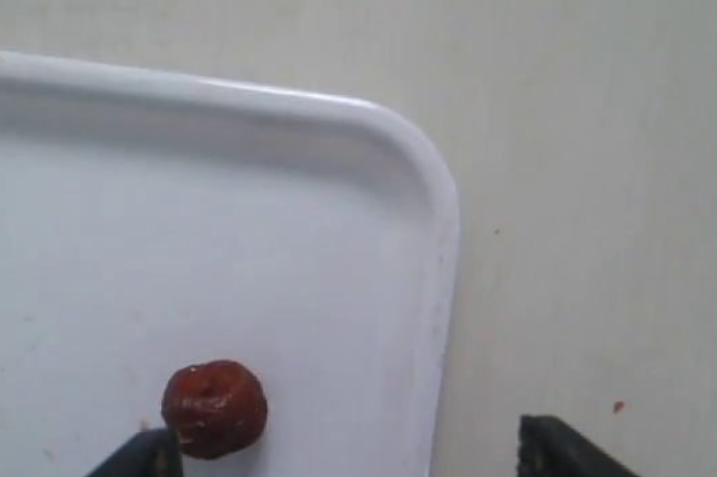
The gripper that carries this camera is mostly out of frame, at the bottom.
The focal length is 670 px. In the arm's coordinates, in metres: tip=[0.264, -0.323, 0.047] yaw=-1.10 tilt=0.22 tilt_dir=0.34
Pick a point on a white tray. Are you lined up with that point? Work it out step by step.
White tray: at (119, 225)
Going straight down, the gripper lands at: (339, 382)
Offset right in the image ≈ -0.056 m
Offset up in the image ≈ 0.042 m
Image right, in the arm's axes = (cos(yaw), sin(yaw)) = (cos(-1.10), sin(-1.10)) = (0.454, -0.891)
Image up, in the arm's axes = (-sin(yaw), cos(yaw)) = (0.891, 0.454)
Move = offset right × image right + offset up × image up = -0.056 × (0.454, -0.891) + 0.042 × (0.891, 0.454) = (0.012, 0.069) m
Target = tip + move = (0.264, -0.323) + (0.012, 0.069) = (0.276, -0.254) m
Length of the move = √(0.012² + 0.069²) = 0.070 m
Lined up (within 0.02 m)? 0.070 ≥ 0.02, so no
